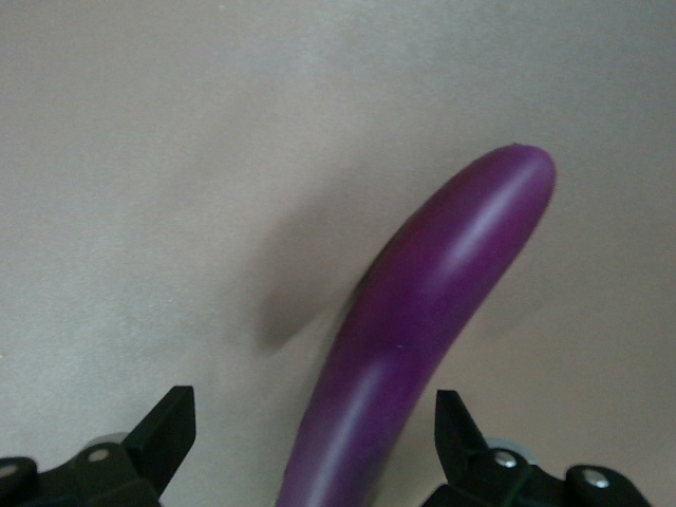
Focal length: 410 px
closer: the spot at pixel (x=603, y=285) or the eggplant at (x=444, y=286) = the eggplant at (x=444, y=286)
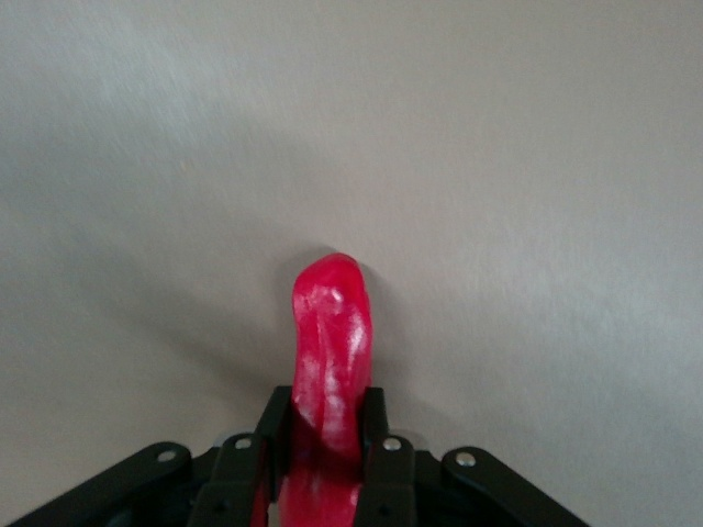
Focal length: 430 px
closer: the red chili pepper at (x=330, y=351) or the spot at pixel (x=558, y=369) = the red chili pepper at (x=330, y=351)
